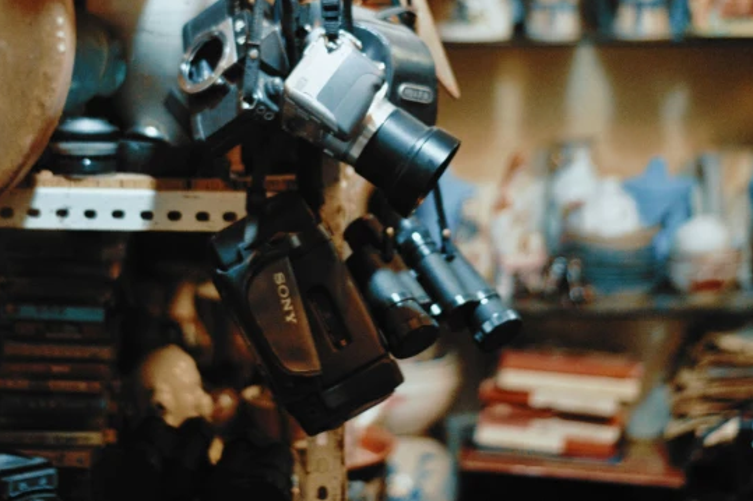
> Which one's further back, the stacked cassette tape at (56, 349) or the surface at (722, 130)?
surface at (722, 130)
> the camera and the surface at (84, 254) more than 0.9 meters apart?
yes
